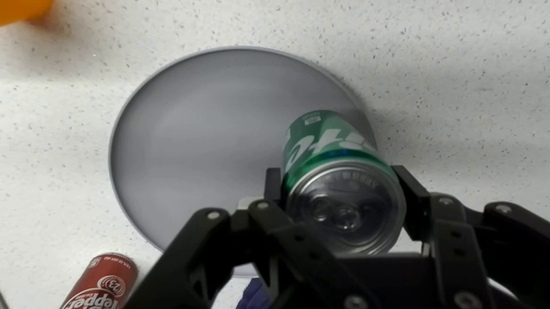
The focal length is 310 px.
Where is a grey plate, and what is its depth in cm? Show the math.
Position in the image: (207, 116)
Edges: (114, 188), (320, 69)
Apparent size = √((320 - 114)² + (188 - 69)²) = 238 px
Actual size ≈ 23.1 cm
Depth = focal length × actual size / apparent size = 310 × 23.1 / 238 = 30.1 cm
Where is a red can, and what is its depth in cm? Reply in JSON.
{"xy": [104, 286], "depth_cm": 33.0}
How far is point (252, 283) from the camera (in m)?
0.394
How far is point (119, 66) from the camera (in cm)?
27.6
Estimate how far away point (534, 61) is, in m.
0.286
